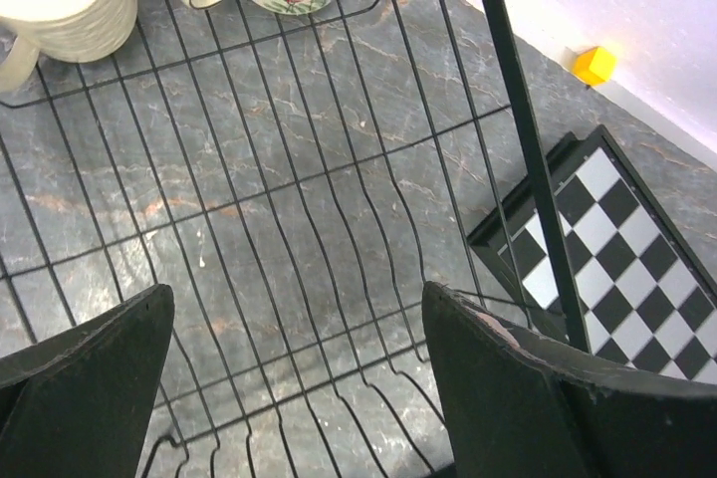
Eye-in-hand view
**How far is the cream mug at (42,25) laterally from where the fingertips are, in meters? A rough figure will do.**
For the cream mug at (42,25): 0.14 m to the left.

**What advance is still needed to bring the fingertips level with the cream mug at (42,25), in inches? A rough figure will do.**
7 in ahead.

